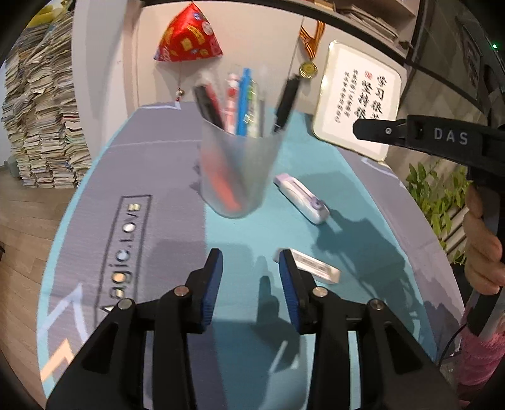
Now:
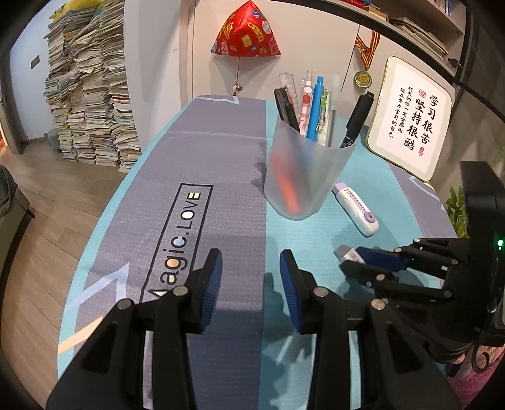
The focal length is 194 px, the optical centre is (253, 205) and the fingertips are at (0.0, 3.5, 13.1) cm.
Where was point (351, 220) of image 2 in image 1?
[298, 209]
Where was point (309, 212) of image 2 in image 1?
[248, 208]
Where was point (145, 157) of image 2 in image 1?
[90, 175]
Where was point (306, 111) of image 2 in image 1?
[233, 105]
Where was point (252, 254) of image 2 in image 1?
[194, 259]
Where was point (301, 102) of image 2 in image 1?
[226, 96]
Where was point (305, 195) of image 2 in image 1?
[242, 191]
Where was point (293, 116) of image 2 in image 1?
[216, 112]
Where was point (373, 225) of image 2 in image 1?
[322, 212]
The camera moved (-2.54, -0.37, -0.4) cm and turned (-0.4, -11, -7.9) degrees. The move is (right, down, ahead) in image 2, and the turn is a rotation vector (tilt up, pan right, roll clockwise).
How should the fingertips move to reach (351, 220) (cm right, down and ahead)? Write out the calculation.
Match in image 1: (298, 209)
Lens distortion: too large to triangulate
Estimated depth ≈ 21.5 cm
Right of the camera ≈ 12.0 cm
Down from the camera ≈ 1.7 cm
Offset = (right, down, depth) - fingertips = (12.0, 1.7, 21.5) - (0.0, 3.5, 13.1) = (12.0, -1.8, 8.4) cm
Between the fingers? no
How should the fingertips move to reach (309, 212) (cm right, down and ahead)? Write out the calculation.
Match in image 1: (248, 208)
Lens distortion: small
Without the rotation = (248, 208) rotated by (0.4, 11, 7.9) degrees = (285, 209)
Shift in x = 285 - 309 = -24 px
Pixels from centre = 285 - 253 = 32 px
Depth = (focal length · move right - pixels from centre · move ahead) / shift = (194 · (-2.54) - 32 · (-0.4)) / (-24) = (-492.76 - (-12.8)) / (-24) = -479.96 / (-24) = 20.0 cm
Right of the camera = (x - centre x) · depth / focal length = (309 - 253) · 20.0 / 194 = 5.8 cm
Down from the camera = (y - centre y) · depth / focal length = (212 - 205) · 20.0 / 194 = 0.7 cm
Offset = (right, down, depth) - fingertips = (5.8, 0.7, 20.0) - (0.0, 3.5, 13.1) = (5.8, -2.8, 6.9) cm
Between the fingers? no
